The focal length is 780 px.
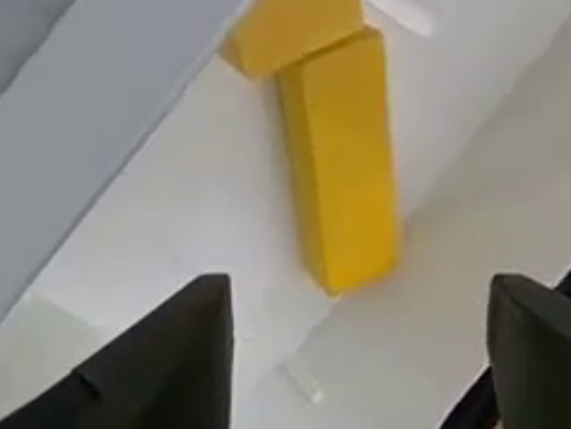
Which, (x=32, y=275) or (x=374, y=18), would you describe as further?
(x=374, y=18)

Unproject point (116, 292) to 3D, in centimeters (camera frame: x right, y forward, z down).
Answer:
(-4.7, 21.9, 2.2)

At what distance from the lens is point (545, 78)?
0.241 metres

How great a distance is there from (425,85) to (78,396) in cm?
18.1

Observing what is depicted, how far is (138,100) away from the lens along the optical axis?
119 millimetres

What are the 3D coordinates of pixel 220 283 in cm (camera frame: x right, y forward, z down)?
(-0.9, 10.3, 0.9)

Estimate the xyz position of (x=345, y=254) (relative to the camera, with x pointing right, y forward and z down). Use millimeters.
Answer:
(17, 228, 11)

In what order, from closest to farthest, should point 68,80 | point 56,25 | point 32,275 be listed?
point 32,275
point 68,80
point 56,25

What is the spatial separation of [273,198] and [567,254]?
0.083m

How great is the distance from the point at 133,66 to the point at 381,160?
104mm

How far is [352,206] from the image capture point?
8.69 inches

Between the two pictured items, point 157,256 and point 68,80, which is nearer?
point 68,80

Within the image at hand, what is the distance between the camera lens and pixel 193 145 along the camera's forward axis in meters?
0.208

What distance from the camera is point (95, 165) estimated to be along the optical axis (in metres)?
0.119

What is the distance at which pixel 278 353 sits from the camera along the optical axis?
253 mm

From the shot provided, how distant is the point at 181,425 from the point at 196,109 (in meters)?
0.136

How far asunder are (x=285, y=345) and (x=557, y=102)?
0.113 m

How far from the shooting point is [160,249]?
218mm

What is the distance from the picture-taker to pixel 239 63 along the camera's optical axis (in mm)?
173

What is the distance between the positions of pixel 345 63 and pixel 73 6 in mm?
68

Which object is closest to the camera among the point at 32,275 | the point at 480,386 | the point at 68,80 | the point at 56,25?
the point at 32,275

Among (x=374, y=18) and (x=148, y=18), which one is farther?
(x=374, y=18)

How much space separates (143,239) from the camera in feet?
0.705
